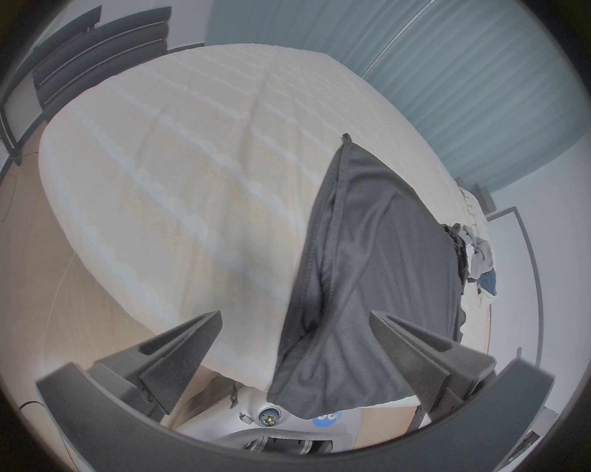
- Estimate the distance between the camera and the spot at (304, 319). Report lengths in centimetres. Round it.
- 14 cm
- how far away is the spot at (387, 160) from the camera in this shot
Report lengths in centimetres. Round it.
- 34 cm
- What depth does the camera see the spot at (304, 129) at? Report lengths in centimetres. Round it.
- 24 cm
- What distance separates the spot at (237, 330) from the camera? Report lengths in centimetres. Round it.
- 12 cm
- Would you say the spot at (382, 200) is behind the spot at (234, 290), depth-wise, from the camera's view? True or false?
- True
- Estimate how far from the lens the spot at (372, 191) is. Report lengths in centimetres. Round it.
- 25 cm
